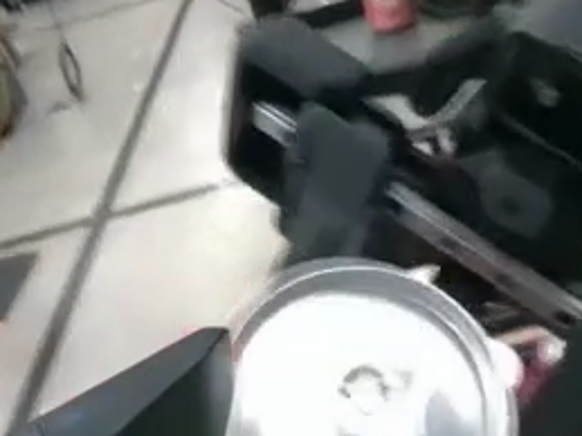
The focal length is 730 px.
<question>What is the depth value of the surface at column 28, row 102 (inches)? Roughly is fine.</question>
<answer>174 inches</answer>
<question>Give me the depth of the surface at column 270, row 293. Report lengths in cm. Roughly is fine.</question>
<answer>14 centimeters</answer>
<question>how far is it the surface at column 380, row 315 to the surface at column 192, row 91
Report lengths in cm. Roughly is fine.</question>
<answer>378 centimeters</answer>
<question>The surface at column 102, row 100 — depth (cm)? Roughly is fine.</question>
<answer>411 centimeters</answer>
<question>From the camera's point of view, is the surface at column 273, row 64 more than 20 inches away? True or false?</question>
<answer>false</answer>
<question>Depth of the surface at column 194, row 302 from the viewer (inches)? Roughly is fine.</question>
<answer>91 inches</answer>
